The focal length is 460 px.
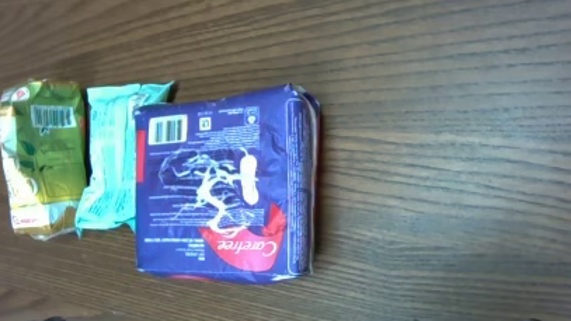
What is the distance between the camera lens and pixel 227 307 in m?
0.346

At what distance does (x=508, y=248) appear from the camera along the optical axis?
0.902 feet

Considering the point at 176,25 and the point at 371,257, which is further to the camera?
the point at 176,25

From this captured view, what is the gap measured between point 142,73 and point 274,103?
0.170 meters

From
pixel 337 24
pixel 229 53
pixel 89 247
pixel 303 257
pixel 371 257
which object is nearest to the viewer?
pixel 303 257

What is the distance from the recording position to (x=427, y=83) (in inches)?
11.99

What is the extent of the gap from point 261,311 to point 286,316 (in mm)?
20

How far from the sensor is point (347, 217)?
12.47 inches

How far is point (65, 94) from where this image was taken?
36.2 centimetres

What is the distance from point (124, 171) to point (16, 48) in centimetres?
22.4

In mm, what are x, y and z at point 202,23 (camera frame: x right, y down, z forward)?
(-69, -114, 382)

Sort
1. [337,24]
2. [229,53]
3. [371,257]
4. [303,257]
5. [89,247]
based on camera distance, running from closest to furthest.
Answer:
[303,257] → [371,257] → [337,24] → [229,53] → [89,247]

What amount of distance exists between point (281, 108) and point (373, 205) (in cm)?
9.3

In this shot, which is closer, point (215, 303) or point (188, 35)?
point (215, 303)

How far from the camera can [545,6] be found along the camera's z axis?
28.2 cm

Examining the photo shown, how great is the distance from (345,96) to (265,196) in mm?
100

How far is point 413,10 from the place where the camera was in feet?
1.030

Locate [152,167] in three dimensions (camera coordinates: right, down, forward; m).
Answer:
(-0.092, 0.005, 0.315)

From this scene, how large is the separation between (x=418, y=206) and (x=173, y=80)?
225 millimetres

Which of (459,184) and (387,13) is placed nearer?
(459,184)

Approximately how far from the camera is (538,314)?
265 mm

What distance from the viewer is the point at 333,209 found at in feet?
1.053

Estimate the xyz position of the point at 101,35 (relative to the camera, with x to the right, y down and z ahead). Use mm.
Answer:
(-170, -115, 425)
